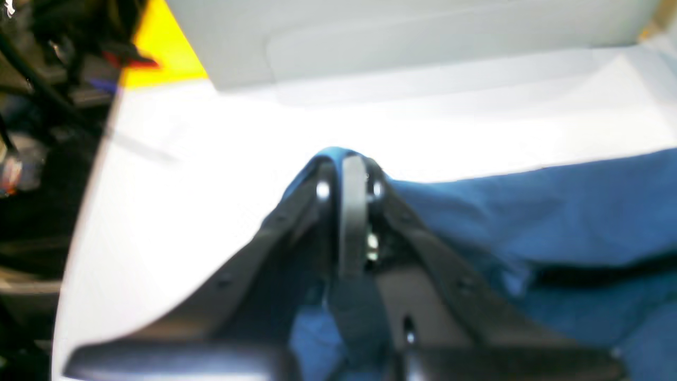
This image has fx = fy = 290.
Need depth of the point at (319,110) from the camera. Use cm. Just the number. 47.5
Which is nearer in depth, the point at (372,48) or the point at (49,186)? point at (372,48)
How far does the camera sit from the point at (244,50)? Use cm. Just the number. 46.9
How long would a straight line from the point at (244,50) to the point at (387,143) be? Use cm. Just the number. 28.0
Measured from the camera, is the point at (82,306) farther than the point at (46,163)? no
